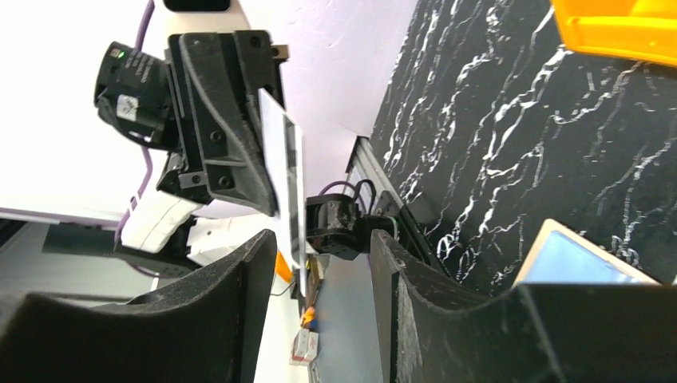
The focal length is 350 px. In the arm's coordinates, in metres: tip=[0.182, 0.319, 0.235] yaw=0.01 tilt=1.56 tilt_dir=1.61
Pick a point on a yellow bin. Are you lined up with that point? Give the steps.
Yellow bin: pixel (616, 28)
Spot straight below the gripper: (665, 294)
Offset right in the image ≈ 0.082 m (as if seen from straight overhead; perspective puts the point's pixel left of the landing spot)
Offset up in the image ≈ 0.138 m
Image right, in the arm's axes = (cos(yaw), sin(yaw)) = (cos(0.01), sin(0.01)) = (1.000, 0.010)
Image up, in the arm's axes = (-sin(yaw), cos(yaw)) = (-0.010, 1.000)
Move = offset right × image right + offset up × image up = 0.082 × (1.000, 0.010) + 0.138 × (-0.010, 1.000) = (0.081, 0.139) m
Goal = tip + move = (0.182, 0.319) + (0.081, 0.139) = (0.263, 0.458) m
Length of the move = √(0.081² + 0.139²) = 0.161 m
Lined up (within 0.02 m)? 0.161 ≥ 0.02, so no
